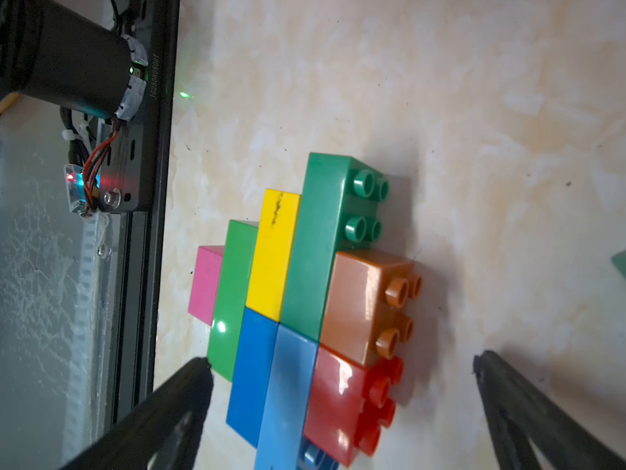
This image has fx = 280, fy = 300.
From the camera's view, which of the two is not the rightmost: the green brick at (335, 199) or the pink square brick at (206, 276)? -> the pink square brick
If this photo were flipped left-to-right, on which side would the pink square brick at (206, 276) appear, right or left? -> right
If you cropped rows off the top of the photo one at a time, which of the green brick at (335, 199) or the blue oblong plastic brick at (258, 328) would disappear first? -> the green brick
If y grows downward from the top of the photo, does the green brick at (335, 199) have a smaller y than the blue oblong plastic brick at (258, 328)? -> yes
